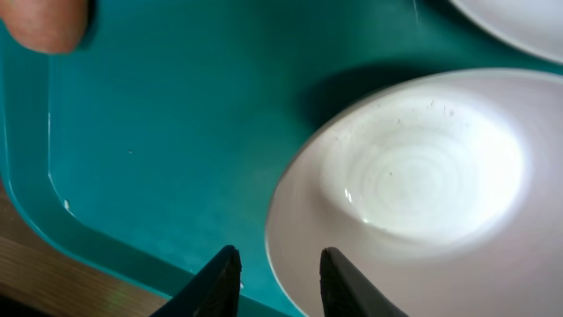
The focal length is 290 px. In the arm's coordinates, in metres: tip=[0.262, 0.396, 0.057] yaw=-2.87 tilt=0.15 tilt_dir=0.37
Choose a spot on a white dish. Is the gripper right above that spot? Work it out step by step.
White dish: pixel (420, 184)
Going straight down, the gripper lands at: (296, 178)
Gap right in the image ~ 0.057 m
Gap up in the image ~ 0.007 m (measured parallel to the ground, though from here the point appears below the landing spot)
Image right, in the arm's axes = (cos(yaw), sin(yaw)) = (cos(-2.87), sin(-2.87)) = (-0.963, -0.268)
Image up, in the arm's axes = (-sin(yaw), cos(yaw)) = (0.268, -0.963)
Move = gap right * image right + gap up * image up = 0.057 * (-0.963, -0.268) + 0.007 * (0.268, -0.963) = (-0.053, -0.022) m
Target = tip + move = (0.262, 0.396) + (-0.053, -0.022) = (0.209, 0.374) m
Distance to move = sqrt((-0.053)**2 + (-0.022)**2) = 0.057 m
Lined up (within 0.02 m)? 0.057 >= 0.02, so no
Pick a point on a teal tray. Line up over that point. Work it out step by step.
Teal tray: pixel (159, 122)
Going straight down, the gripper lands at: (296, 178)
Gap right in the image ~ -0.071 m
Gap up in the image ~ 0.026 m
Image right, in the arm's axes = (cos(yaw), sin(yaw)) = (cos(-2.87), sin(-2.87)) = (-0.963, -0.268)
Image up, in the arm's axes = (-sin(yaw), cos(yaw)) = (0.268, -0.963)
Move = gap right * image right + gap up * image up = -0.071 * (-0.963, -0.268) + 0.026 * (0.268, -0.963) = (0.075, -0.006) m
Target = tip + move = (0.262, 0.396) + (0.075, -0.006) = (0.337, 0.390) m
Distance to move = sqrt(0.075**2 + (-0.006)**2) = 0.075 m
Lined up before moving (within 0.02 m)? 0.075 >= 0.02, so no
